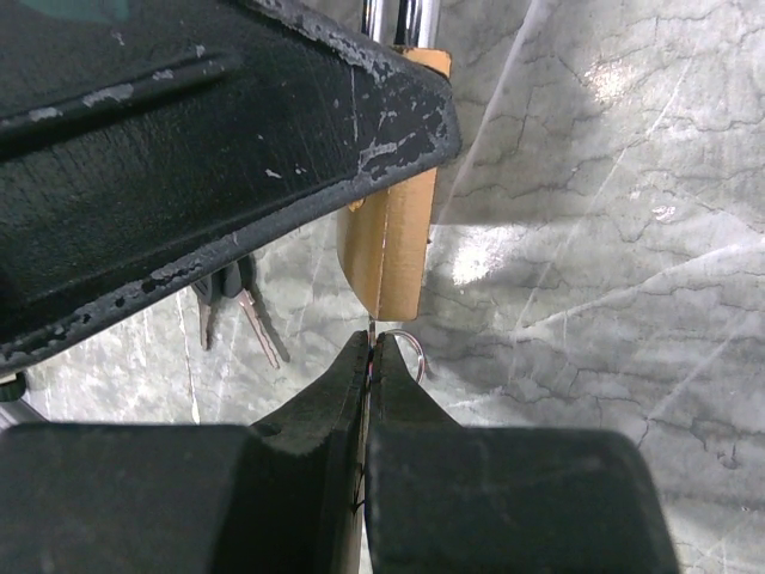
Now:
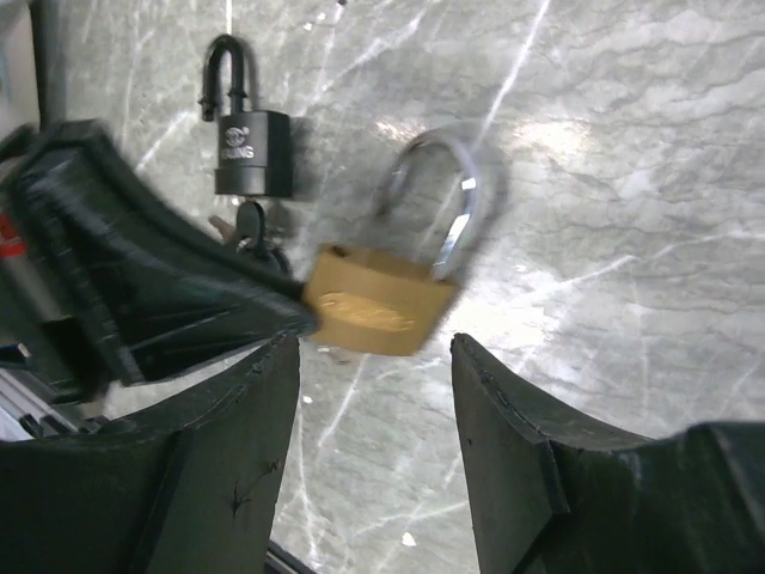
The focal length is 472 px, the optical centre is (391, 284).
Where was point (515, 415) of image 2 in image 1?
on the gripper
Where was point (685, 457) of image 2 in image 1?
on the gripper
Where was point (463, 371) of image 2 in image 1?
on the gripper
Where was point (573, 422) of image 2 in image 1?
on the gripper
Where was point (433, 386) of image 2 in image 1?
hidden
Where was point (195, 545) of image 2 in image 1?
on the gripper
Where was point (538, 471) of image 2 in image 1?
on the gripper
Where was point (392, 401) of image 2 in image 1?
hidden
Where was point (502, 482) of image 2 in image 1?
on the gripper
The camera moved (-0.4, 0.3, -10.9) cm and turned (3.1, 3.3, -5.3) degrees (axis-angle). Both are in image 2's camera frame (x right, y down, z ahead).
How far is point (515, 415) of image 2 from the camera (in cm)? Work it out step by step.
Match in image 1: it moves with the camera, so can't triangulate
Estimated depth ≈ 8.2 cm
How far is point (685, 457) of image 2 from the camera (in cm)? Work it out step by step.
Match in image 1: it moves with the camera, so can't triangulate
Estimated depth ≈ 3.5 cm
